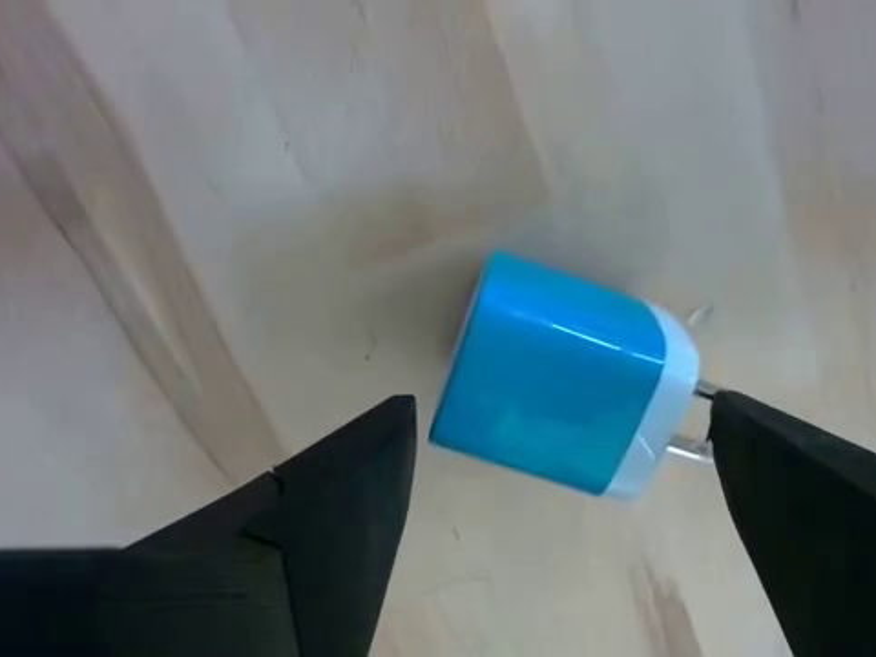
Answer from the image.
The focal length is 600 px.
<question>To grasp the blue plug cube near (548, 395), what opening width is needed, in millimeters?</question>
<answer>About 42 mm</answer>
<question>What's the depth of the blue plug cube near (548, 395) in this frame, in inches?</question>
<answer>About 4.0 in</answer>
